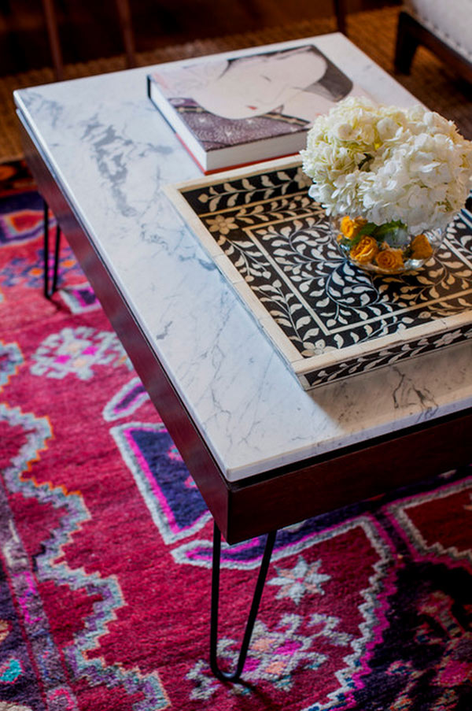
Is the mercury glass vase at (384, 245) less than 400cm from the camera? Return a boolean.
True
